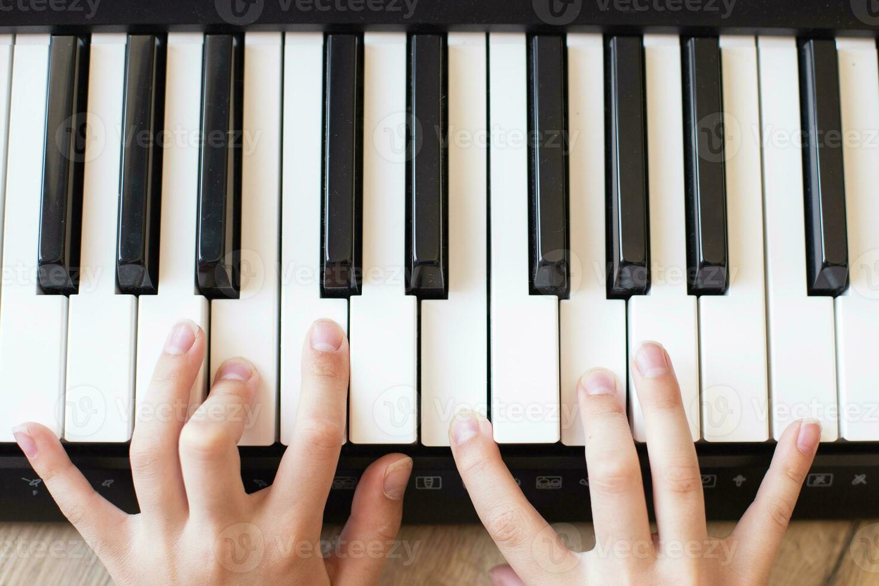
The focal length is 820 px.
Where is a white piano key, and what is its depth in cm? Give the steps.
Pixel: (467, 258)
Endpoints: (446, 443), (474, 33)
Size in pixels = √((474 - 446)² + (443 - 33)²) = 411 px
Actual size ≈ 13.9 cm
Distance from the camera = focal length · actual size / size in pixels = 820 · 13.9 / 411 = 27.7 cm
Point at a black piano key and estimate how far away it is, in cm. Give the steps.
Pixel: (220, 168)
Endpoints: (214, 298), (222, 34)
Size in pixels = √((222 - 214)² + (298 - 34)²) = 264 px
Actual size ≈ 8.8 cm
Distance from the camera = focal length · actual size / size in pixels = 820 · 8.8 / 264 = 27.3 cm
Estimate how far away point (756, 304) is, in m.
0.277
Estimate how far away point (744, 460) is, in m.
0.286
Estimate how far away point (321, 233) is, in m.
0.276
